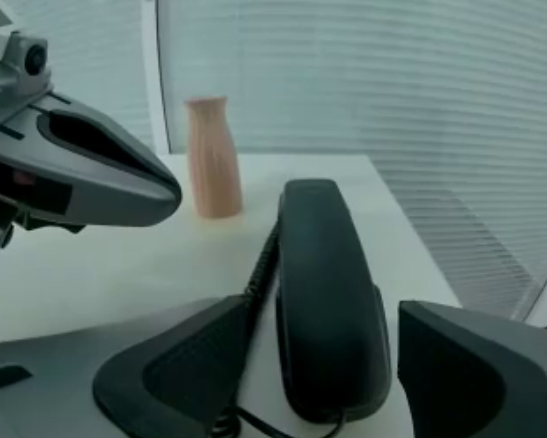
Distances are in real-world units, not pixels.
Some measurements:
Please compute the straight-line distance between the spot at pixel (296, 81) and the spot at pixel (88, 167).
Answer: Somewhere around 40.2 cm.
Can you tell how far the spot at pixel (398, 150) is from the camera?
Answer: The camera is 47.8 cm from the spot at pixel (398, 150).
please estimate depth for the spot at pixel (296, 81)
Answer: About 43.6 cm from the camera.
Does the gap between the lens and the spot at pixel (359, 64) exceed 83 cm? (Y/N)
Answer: N.
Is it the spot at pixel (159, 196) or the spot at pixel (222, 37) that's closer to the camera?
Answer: Should be the spot at pixel (159, 196).
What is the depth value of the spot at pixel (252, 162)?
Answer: Depth: 45.7 cm.
